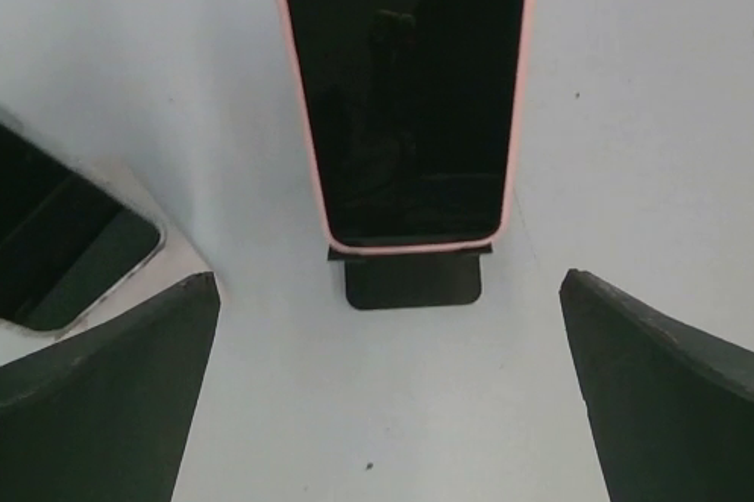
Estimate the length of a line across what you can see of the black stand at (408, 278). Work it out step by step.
Real span ≈ 7.0 cm
Edge pixels: (345, 279), (480, 277)
Apparent span = √((480 − 345)² + (279 − 277)²) = 135 px
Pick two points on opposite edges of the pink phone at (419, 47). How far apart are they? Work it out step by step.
Real span ≈ 7.3 cm
Edge pixels: (290, 55), (525, 42)
Apparent span = √((525 − 290)² + (55 − 42)²) = 235 px
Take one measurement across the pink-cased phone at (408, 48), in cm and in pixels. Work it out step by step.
Real span ≈ 7.5 cm
Edge pixels: (288, 55), (528, 42)
Apparent span = √((528 − 288)² + (55 − 42)²) = 240 px
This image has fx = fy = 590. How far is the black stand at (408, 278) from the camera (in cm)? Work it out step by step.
Depth = focal length × real span / apparent span = 590 × 7.0 / 135 = 30.6 cm
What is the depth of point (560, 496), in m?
0.295
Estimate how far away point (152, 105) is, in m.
0.330
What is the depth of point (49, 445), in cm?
7.8
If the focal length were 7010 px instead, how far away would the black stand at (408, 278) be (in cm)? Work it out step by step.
Depth = focal length × real span / apparent span = 7010 × 7.0 / 135 = 363.5 cm
